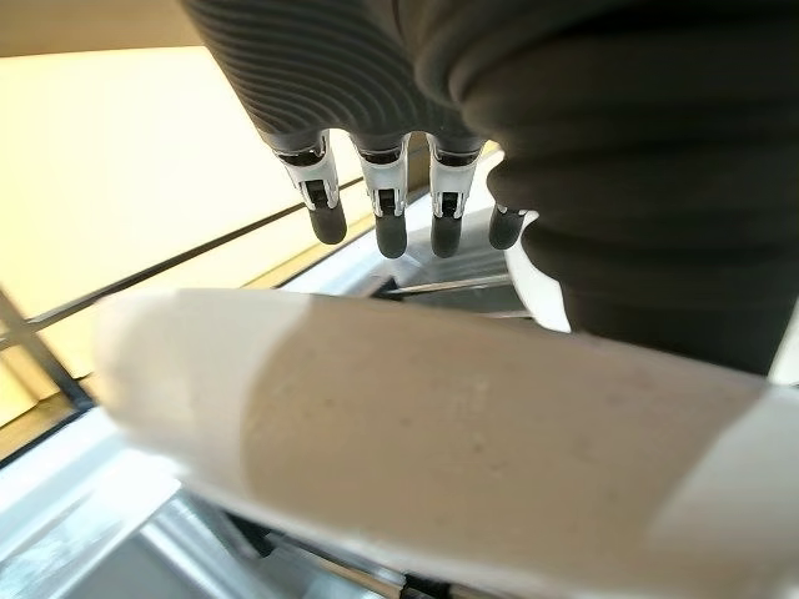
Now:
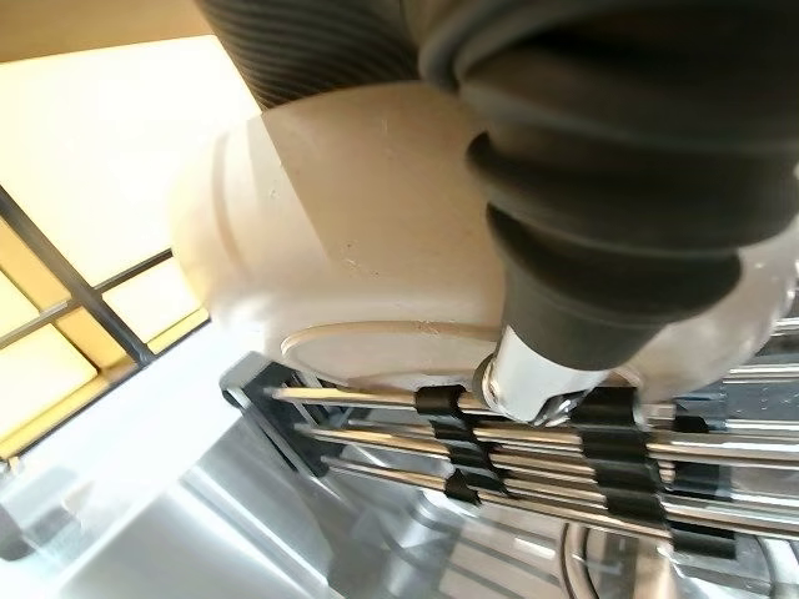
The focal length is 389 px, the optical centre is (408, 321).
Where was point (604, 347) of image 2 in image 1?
on the gripper
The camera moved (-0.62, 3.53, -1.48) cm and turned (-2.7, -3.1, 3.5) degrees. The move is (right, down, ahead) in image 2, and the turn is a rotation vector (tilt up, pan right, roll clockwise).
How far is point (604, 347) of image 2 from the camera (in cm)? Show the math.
Match in image 1: it moves with the camera, so can't triangulate
Estimated depth ≈ 7.9 cm
